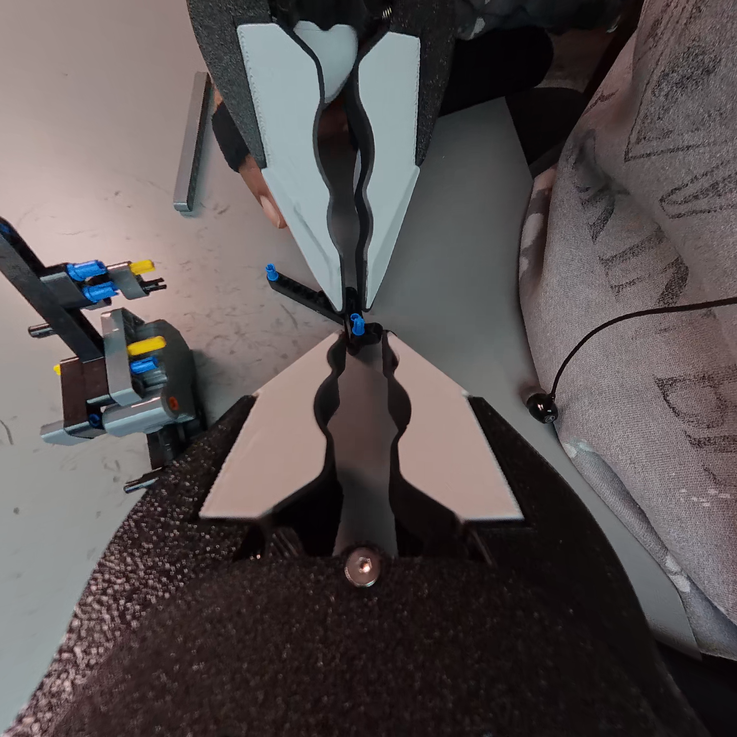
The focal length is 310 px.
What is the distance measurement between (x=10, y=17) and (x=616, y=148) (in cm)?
42.5

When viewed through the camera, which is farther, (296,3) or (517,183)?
(517,183)

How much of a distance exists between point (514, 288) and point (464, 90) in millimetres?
153

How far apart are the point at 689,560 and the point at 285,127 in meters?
0.233

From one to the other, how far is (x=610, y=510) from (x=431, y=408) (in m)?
0.129

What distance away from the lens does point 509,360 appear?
172mm

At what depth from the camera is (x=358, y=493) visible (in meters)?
0.147

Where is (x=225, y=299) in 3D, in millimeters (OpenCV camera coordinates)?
(-80, -39, 174)

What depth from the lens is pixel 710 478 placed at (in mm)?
115

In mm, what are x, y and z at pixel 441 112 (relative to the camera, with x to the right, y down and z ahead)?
(53, -185, 224)

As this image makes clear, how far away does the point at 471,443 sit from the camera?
0.262 ft

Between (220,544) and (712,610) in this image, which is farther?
(712,610)

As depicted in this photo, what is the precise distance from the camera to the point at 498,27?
22.3 cm

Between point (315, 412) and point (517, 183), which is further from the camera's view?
point (517, 183)

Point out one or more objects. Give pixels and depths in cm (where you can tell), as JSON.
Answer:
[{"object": "grey table", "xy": [99, 119], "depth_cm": 20.8}, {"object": "black angled lego beam", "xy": [303, 295], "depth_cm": 16.9}, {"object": "grey bar", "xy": [193, 147], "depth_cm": 19.7}, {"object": "black cord toggle", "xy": [540, 407]}]

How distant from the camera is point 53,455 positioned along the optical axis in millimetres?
144

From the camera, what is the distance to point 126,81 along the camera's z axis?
0.221 metres

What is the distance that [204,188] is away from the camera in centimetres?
19.6
